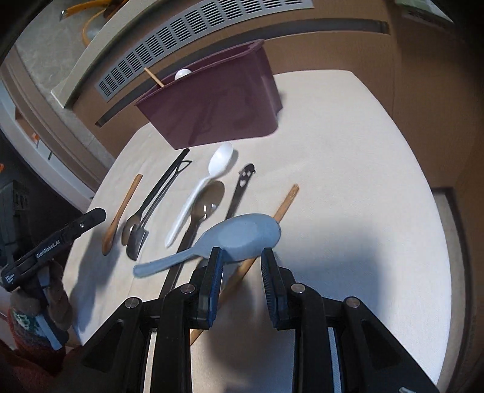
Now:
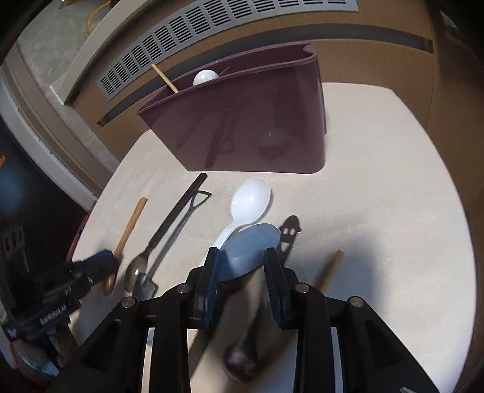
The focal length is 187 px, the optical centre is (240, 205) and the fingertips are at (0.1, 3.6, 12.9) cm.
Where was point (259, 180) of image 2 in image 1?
[226, 144]
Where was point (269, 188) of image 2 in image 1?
[233, 148]
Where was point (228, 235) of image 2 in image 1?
[203, 184]
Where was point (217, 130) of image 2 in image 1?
[198, 117]
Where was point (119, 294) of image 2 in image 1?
[116, 249]
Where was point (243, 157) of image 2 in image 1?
[217, 134]
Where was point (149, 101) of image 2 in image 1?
[143, 96]
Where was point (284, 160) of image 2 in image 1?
[245, 130]
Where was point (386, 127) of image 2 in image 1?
[337, 98]
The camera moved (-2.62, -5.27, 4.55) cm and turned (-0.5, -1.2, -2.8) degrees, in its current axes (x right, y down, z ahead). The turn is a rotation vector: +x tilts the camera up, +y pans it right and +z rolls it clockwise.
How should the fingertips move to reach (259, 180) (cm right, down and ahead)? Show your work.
In image 1: (226, 144)
Lens distortion: too large to triangulate
Depth ≈ 16.7 cm
Right of the camera = (x - centre x) × depth / focal length = (259 - 240) × 16.7 / 187 = 1.7 cm
Down from the camera = (y - centre y) × depth / focal length = (180 - 205) × 16.7 / 187 = -2.2 cm
From the fingertips = (right, down, depth) - fingertips = (1.7, -2.2, 16.7) - (0.1, 3.6, 12.9) = (1.6, -5.8, 3.8) cm
Would closing now pinch that exact spot? no
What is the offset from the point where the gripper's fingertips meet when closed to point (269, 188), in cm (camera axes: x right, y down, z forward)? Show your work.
In image 1: (233, 148)
Lens distortion: small
With the camera's turn undone = (233, 148) rotated by (0.5, 1.2, 2.8) degrees = (240, 146)
Shift in y = 146 - 188 = -42 px
Pixels from centre = 146 - 205 = -59 px
Depth = (focal length × move down - pixels from centre × move ahead) / shift = (187 × (-5.27) - (-59) × 4.55) / (-42) = (-985.49 - (-268.45)) / (-42) = -717.04 / (-42) = 17.1 cm
Right of the camera = (x - centre x) × depth / focal length = (269 - 240) × 17.1 / 187 = 2.7 cm
Down from the camera = (y - centre y) × depth / focal length = (188 - 205) × 17.1 / 187 = -1.6 cm
From the fingertips = (right, down, depth) - fingertips = (2.7, -1.6, 17.1) - (0.1, 3.6, 12.9) = (2.6, -5.2, 4.2) cm
Would closing now pinch that exact spot? no
